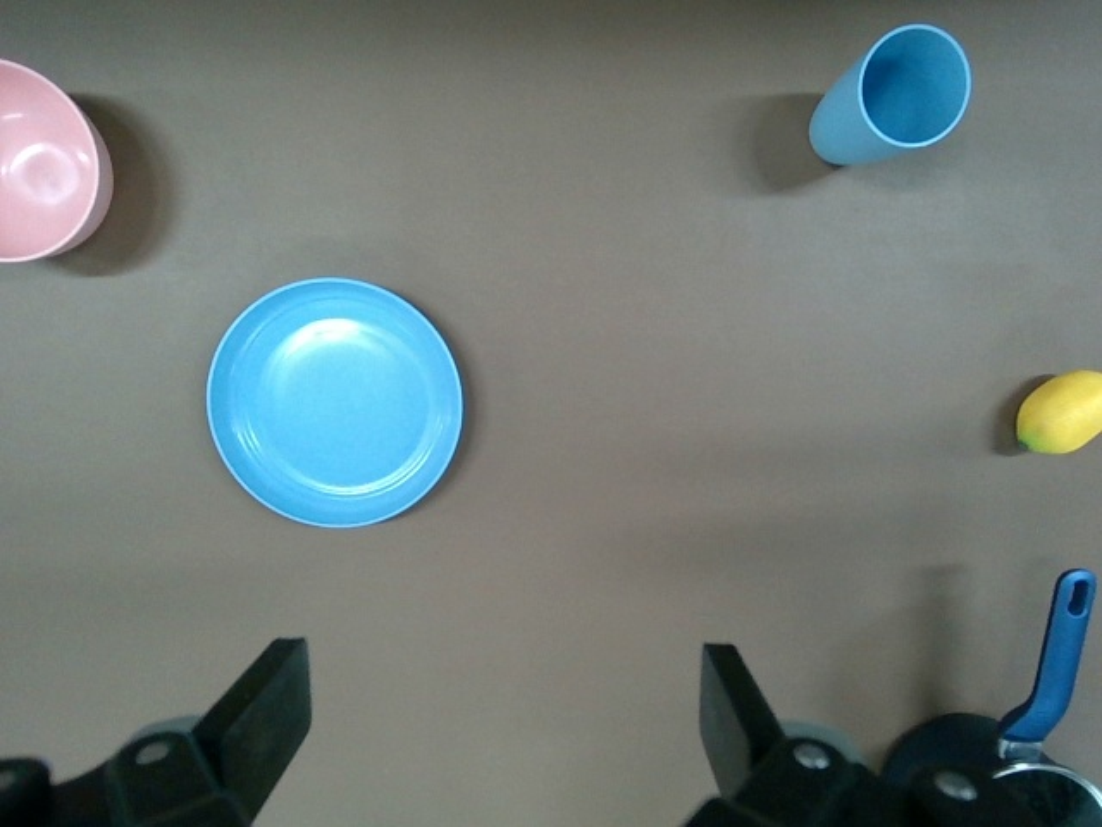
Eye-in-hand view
- How far does the blue plate lie from the point of view of this shot?
- 21.2in
- Give your best guess for how wide the blue plate is.
- 7.9in
